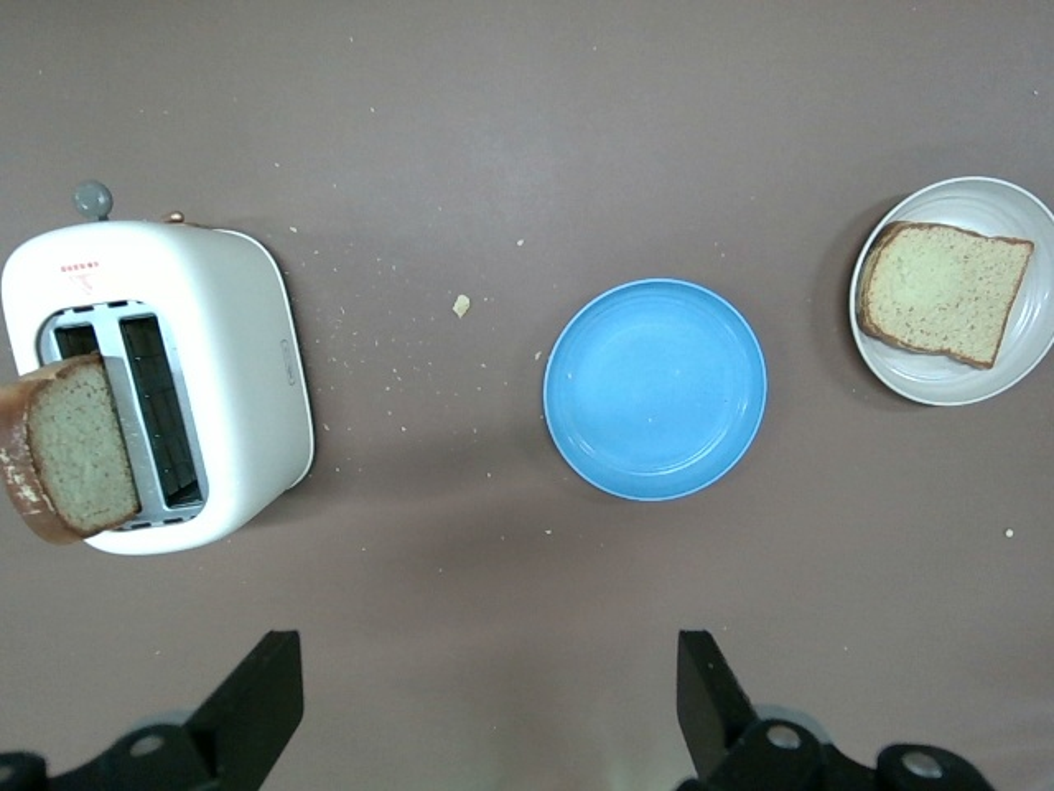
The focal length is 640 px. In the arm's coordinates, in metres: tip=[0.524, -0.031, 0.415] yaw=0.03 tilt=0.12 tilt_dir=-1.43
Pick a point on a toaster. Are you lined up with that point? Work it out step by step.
Toaster: pixel (214, 378)
Going straight down, the gripper lands at: (514, 375)
Gap right in the image ≈ -0.193 m
Gap up in the image ≈ 0.028 m
Image right, in the arm's axes = (cos(yaw), sin(yaw)) = (cos(0.03), sin(0.03)) = (1.000, 0.030)
Image up, in the arm's axes = (-sin(yaw), cos(yaw)) = (-0.030, 1.000)
Move = gap right * image right + gap up * image up = -0.193 * (1.000, 0.030) + 0.028 * (-0.030, 1.000) = (-0.194, 0.022) m
Target = tip + move = (0.524, -0.031) + (-0.194, 0.022) = (0.330, -0.009) m
Distance to move = sqrt((-0.194)^2 + 0.022^2) = 0.195 m
Lined up (within 0.02 m)? 0.195 >= 0.02, so no
